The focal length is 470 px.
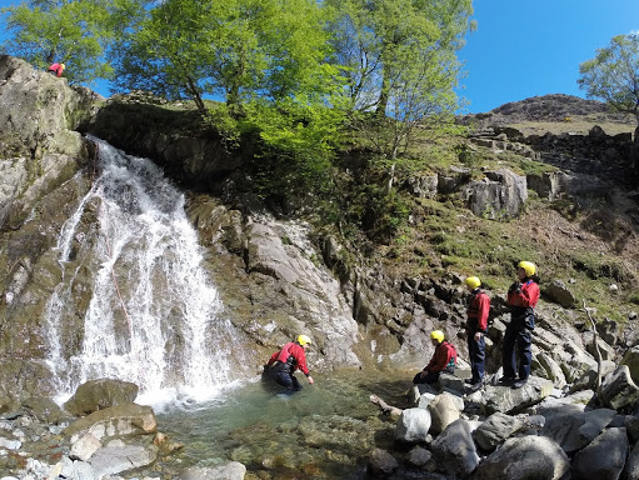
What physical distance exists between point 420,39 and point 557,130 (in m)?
18.5

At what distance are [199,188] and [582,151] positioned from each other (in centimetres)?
2048

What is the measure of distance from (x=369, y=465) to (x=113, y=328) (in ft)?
23.6

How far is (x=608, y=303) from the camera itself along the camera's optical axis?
14411mm

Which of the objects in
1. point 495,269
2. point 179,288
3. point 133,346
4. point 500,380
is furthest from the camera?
point 495,269

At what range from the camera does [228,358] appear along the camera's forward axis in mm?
11253

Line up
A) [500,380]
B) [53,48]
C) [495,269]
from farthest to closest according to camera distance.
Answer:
1. [53,48]
2. [495,269]
3. [500,380]

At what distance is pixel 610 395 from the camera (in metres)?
6.82

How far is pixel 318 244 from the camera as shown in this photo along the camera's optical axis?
15.7 metres

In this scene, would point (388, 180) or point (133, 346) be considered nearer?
point (133, 346)

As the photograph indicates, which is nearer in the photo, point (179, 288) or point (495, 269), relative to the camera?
point (179, 288)

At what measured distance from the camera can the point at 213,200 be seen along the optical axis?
16.5 m

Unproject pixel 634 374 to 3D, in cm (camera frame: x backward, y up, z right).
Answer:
(-787, -237, 556)

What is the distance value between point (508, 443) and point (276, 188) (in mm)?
12756

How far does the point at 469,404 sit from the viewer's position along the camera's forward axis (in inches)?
322

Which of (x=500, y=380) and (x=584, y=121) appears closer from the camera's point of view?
(x=500, y=380)

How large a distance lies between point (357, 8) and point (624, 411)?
19.4 m

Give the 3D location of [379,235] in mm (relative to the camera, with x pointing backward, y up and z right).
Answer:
(-16765, 155, 2179)

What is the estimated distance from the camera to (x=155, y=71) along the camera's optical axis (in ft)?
61.0

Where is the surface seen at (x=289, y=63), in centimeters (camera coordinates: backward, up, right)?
(-1757, 652, -108)

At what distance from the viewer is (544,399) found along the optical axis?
7.66m

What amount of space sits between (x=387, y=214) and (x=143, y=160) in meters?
9.44

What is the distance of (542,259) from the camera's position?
16095 millimetres
